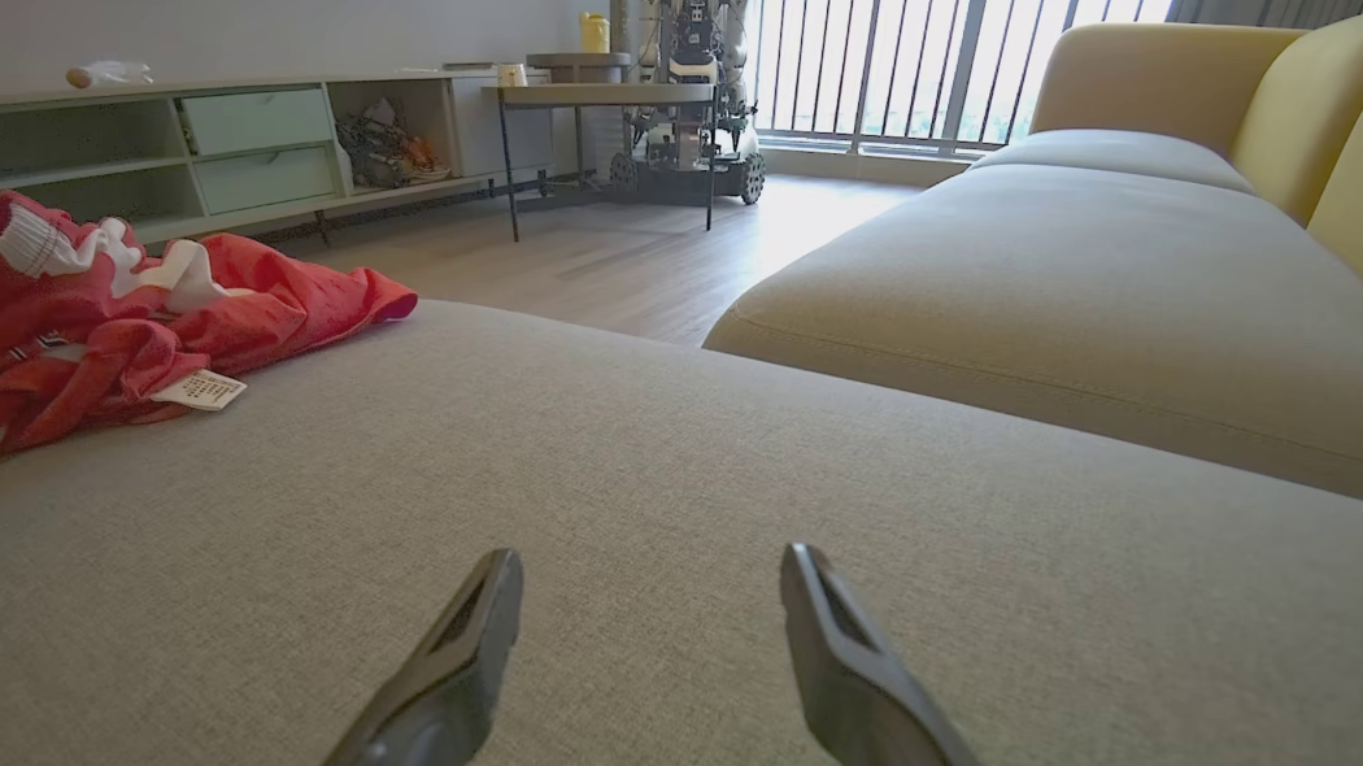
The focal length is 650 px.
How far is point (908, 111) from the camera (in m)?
3.332
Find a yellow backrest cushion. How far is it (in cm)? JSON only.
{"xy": [1322, 77], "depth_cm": 114.0}
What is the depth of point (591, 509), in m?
0.219
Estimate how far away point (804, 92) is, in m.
3.580
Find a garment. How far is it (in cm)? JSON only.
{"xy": [7, 336], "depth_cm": 26.0}
